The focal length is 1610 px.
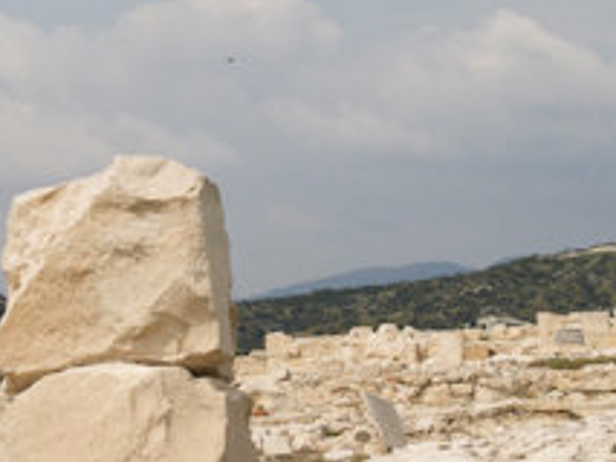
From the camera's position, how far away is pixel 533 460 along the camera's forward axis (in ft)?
44.8

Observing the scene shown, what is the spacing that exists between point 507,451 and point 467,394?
820cm

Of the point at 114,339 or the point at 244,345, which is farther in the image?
the point at 244,345

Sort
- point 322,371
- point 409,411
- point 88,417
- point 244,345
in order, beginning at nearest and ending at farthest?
point 88,417, point 409,411, point 322,371, point 244,345

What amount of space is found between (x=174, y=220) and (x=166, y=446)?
1215 mm

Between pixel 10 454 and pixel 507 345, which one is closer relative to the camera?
pixel 10 454

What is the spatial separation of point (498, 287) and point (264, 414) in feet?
131

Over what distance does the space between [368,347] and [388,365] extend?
3.48 meters

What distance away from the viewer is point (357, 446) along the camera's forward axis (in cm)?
1838

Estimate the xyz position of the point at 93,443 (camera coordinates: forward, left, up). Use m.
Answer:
(8.44, 1.12, -1.11)

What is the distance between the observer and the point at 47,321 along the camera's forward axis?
28.5ft

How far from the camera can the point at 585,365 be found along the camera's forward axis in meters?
24.2

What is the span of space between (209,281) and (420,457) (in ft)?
23.5

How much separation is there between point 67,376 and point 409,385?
15.5 meters

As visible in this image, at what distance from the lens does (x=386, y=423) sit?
59.3 ft

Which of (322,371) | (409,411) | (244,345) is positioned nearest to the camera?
(409,411)

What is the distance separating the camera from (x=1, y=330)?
8.76 meters

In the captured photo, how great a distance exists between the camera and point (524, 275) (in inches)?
2508

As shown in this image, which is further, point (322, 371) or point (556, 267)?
point (556, 267)

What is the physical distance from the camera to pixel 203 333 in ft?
28.4

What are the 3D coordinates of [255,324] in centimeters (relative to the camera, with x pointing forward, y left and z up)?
(6326, 204, -369)

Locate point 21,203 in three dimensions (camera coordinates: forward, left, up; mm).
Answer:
(9064, 1610, 155)

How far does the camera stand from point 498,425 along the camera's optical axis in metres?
20.4
